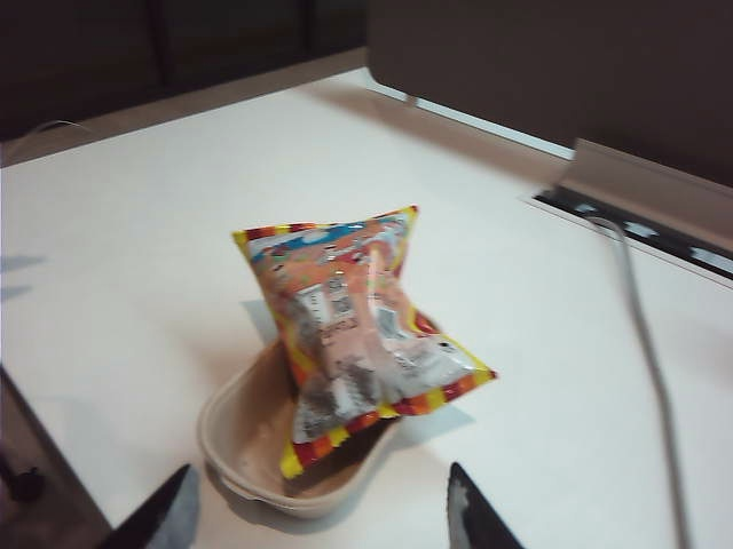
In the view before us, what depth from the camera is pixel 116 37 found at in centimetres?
269.2

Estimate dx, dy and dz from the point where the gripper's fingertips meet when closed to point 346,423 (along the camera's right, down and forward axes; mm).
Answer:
(-7, 54, 219)

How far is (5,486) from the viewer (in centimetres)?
108.3

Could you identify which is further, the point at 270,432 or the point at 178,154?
the point at 178,154

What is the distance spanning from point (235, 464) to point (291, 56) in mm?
3733

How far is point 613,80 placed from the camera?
2.141 ft

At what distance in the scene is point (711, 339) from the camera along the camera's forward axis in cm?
47.1

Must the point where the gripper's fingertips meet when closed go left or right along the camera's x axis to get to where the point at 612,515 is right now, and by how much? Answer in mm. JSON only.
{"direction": "right", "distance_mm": 161}

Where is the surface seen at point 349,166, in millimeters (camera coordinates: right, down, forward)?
(-32, -147, 719)

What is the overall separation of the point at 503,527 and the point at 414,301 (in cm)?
41.6

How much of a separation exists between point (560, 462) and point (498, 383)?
2.97 inches

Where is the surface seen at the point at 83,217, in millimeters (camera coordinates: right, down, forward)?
(-325, -62, 587)

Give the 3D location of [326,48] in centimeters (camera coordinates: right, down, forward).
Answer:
(-33.8, -164.6, 383.4)

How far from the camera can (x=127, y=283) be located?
1.638 feet

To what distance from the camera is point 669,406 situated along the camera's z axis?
40.5 cm

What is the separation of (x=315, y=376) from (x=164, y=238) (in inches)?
12.49

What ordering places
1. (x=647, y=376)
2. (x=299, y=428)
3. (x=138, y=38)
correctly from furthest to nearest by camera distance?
1. (x=138, y=38)
2. (x=647, y=376)
3. (x=299, y=428)

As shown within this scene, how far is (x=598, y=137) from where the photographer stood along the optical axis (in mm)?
701

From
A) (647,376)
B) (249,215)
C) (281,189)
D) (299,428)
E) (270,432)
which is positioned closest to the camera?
(299,428)

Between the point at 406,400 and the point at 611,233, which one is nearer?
the point at 406,400

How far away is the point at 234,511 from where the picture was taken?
325 millimetres

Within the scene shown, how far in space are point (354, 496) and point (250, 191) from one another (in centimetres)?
42.3

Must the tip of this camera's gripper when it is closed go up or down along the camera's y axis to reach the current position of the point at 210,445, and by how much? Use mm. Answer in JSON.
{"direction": "down", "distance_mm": 65}

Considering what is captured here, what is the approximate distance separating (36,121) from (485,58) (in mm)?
2599

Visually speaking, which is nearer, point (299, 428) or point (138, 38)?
point (299, 428)

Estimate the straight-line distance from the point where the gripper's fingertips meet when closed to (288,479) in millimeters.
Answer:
270

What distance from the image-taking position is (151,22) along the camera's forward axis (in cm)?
278.4
